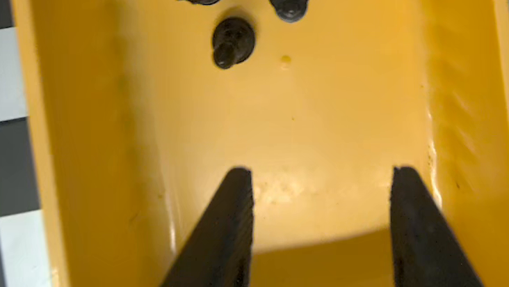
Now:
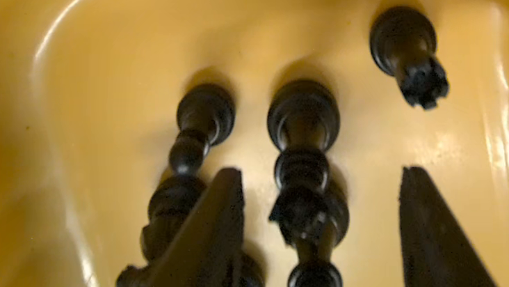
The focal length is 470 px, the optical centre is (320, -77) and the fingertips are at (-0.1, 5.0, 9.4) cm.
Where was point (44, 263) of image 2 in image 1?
[118, 12]
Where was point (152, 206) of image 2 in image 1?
out of view
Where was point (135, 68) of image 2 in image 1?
out of view
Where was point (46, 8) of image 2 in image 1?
out of view
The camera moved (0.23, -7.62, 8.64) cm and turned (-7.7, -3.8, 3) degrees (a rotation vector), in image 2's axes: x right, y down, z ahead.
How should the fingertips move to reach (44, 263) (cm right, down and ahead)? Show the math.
In image 1: (118, 12)
Lens distortion: small
Corrected for the turn = (118, 12) rotated by (7.7, 3.8, -3) degrees = (160, -44)
Disparity in y = -44 - 263 = -307 px
Pixels from centre = -44 - (-77) = 33 px
Depth = (focal length * move down - pixels from centre * move ahead) / disparity = (470 * (-7.62) - 33 * 8.64) / (-307) = (-3581.4 - 285.12) / (-307) = -3866.52 / (-307) = 12.6 cm
Right of the camera ≈ -7.4 cm
Down from the camera ≈ 8.5 cm
Offset = (right, down, depth) - fingertips = (-7.4, 8.5, 12.6) - (-0.1, 5.0, 9.4) = (-7.3, 3.5, 3.2) cm
Would closing now pinch that exact spot? no
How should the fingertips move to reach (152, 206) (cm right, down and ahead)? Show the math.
In image 1: out of view, so can't triangulate
Depth ≈ 12.8 cm
Right of the camera ≈ -4.6 cm
Down from the camera ≈ 7.2 cm
Offset = (right, down, depth) - fingertips = (-4.6, 7.2, 12.8) - (-0.1, 5.0, 9.4) = (-4.5, 2.2, 3.4) cm
Would closing now pinch that exact spot? no
